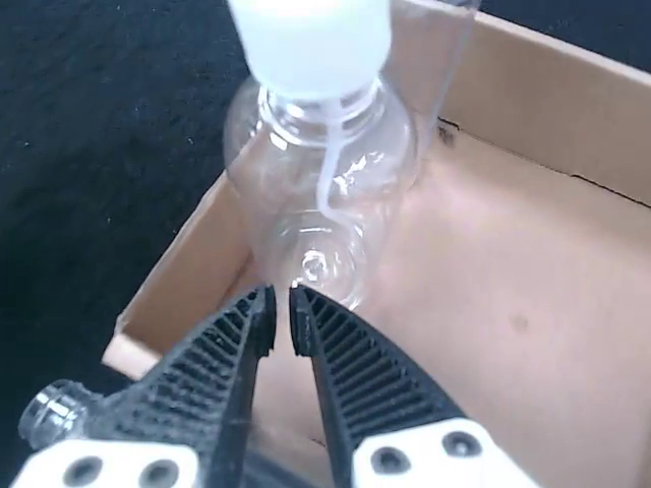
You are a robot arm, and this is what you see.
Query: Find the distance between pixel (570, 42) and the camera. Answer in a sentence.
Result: It's roughly 241 mm from the lens.
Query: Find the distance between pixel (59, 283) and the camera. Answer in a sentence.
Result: It's roughly 179 mm from the lens.
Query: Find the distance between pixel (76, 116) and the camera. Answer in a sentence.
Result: It's roughly 211 mm from the lens.
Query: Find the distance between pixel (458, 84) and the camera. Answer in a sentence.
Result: It's roughly 190 mm from the lens.
